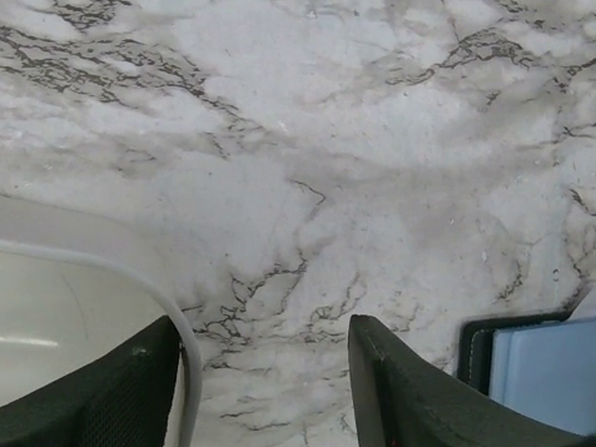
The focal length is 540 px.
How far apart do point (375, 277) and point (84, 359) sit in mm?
118

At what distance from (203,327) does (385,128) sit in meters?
0.106

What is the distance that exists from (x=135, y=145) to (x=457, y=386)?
143mm

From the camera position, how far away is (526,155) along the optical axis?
0.238 meters

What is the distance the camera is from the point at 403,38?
8.48 inches

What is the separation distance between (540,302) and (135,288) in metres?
0.180

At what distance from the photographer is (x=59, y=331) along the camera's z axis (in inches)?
7.60

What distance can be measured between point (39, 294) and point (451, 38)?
0.185m

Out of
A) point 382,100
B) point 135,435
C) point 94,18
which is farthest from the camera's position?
point 382,100

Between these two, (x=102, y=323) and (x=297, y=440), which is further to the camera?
(x=297, y=440)

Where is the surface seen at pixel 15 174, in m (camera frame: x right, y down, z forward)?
(-0.096, -0.016, 0.184)

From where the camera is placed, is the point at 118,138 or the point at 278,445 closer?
the point at 118,138

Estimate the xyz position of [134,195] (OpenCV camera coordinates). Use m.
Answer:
(-0.059, -0.010, 0.196)

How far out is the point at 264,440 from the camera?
0.222m

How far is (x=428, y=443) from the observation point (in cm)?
7.4

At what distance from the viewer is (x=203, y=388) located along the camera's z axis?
212mm

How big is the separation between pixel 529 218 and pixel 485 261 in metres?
0.028

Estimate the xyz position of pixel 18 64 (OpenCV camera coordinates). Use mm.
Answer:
(-92, -52, 180)

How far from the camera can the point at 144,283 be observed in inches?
7.66

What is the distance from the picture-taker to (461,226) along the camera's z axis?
0.234 meters

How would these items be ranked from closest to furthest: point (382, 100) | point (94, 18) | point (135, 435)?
point (135, 435), point (94, 18), point (382, 100)

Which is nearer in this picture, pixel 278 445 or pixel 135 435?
pixel 135 435

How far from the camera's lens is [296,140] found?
8.23 inches
